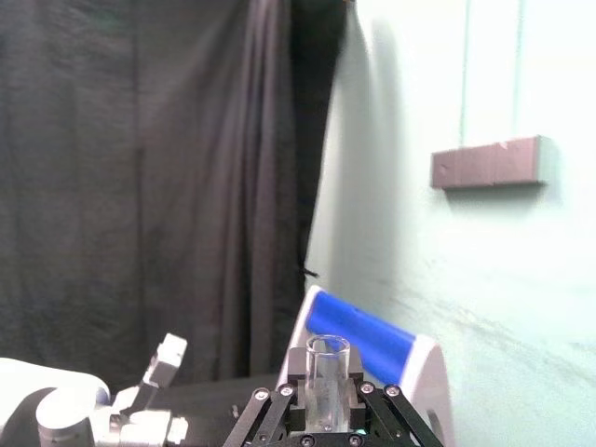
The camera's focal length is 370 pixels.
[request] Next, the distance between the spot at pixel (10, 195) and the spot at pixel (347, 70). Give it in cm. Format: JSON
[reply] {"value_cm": 120.4}
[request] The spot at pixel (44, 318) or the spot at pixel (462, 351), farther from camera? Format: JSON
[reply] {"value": "spot at pixel (44, 318)"}
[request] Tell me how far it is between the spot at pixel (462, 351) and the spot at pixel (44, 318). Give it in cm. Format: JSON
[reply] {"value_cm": 126.8}
